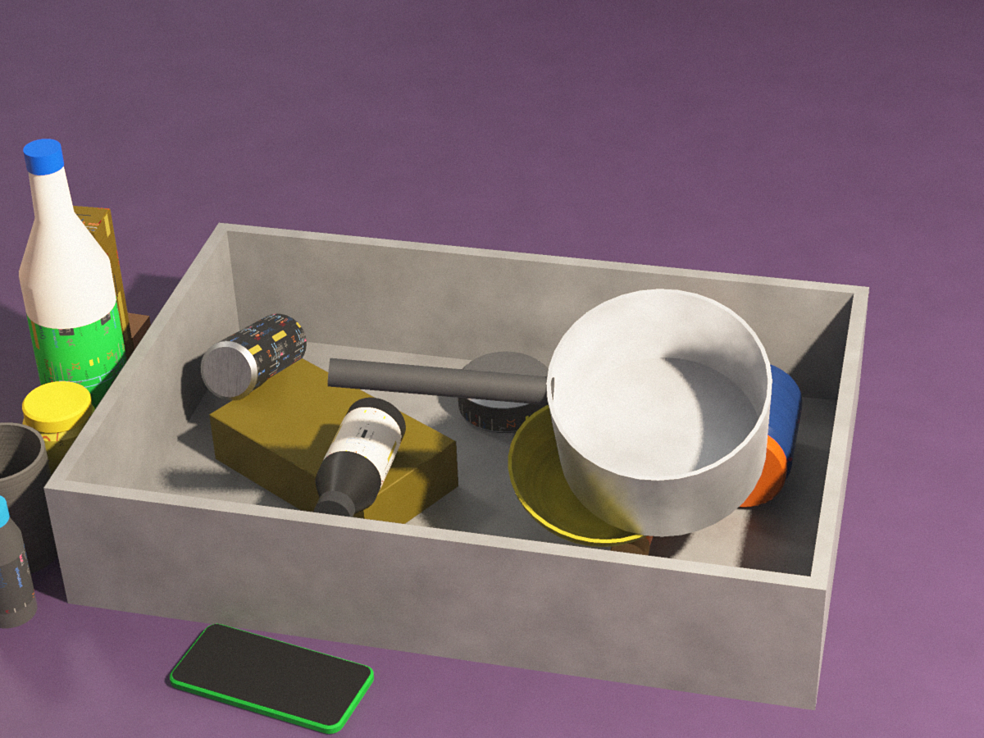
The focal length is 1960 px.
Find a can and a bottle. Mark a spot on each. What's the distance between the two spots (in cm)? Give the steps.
Can: at (252, 356), depth ≈ 170.0 cm
Bottle: at (67, 284), depth ≈ 161.7 cm
Offset in the image plane ≈ 15.4 cm
Depth offset = 170.0 − 161.7 = 8.3 cm
Straight-line distance = √(offset in the image plane² + depth offset²) = √(15.4² + 8.3²) = 17.5 cm
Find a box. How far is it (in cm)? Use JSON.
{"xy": [302, 434], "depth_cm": 167.0}
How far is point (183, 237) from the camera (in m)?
2.04
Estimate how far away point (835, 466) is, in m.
1.51
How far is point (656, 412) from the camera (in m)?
1.57
